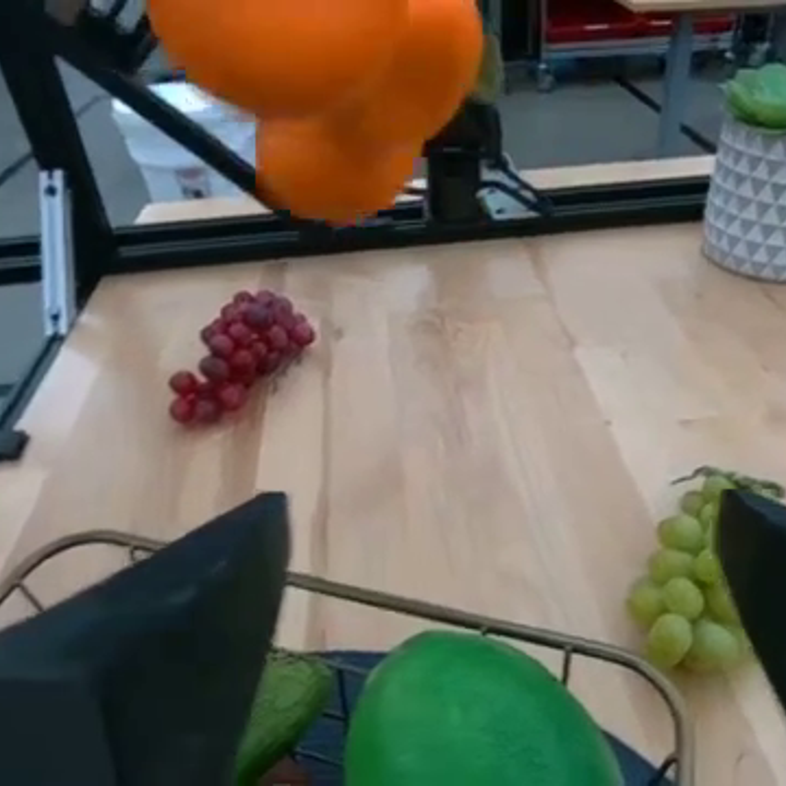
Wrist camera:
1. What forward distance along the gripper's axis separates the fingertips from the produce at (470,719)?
Roughly 0.038 m
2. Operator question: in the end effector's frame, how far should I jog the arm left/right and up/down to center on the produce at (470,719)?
Left by 0.002 m, down by 0.079 m
